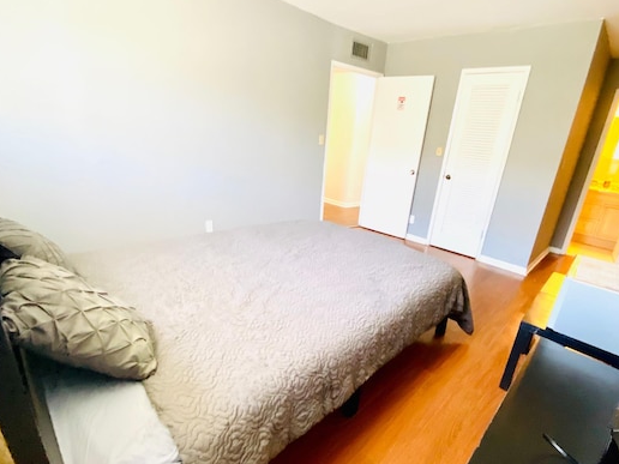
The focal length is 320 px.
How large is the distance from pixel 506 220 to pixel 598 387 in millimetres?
2740

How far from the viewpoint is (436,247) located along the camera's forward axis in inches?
158

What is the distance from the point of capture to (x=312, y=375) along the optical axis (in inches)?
41.1

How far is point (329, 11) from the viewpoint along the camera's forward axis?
3184 mm

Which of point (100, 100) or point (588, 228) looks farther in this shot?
point (588, 228)

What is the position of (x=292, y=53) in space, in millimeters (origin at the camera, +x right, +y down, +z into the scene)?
(-146, -1728, 3271)

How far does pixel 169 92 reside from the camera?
2.68 m

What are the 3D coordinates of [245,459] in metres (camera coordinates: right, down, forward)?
(-0.17, 0.63, 0.86)

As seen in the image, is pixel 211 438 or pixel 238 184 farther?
pixel 238 184

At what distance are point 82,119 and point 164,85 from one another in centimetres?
62

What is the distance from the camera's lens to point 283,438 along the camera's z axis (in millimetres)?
975

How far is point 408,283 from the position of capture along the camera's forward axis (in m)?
1.63

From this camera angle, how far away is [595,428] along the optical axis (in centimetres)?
81

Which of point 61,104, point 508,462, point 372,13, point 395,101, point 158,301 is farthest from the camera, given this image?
point 395,101

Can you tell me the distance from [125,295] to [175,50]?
81.5 inches

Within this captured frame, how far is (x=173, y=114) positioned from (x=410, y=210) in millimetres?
2904

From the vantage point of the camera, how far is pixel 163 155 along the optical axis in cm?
276

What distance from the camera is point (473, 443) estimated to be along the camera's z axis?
1.34 meters

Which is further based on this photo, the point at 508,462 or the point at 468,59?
the point at 468,59

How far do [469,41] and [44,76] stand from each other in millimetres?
3679

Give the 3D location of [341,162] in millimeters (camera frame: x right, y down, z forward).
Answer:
(588, -1198, 5659)

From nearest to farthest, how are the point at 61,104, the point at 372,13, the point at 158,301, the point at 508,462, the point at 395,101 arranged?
the point at 508,462, the point at 158,301, the point at 61,104, the point at 372,13, the point at 395,101

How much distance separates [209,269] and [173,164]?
4.86 ft
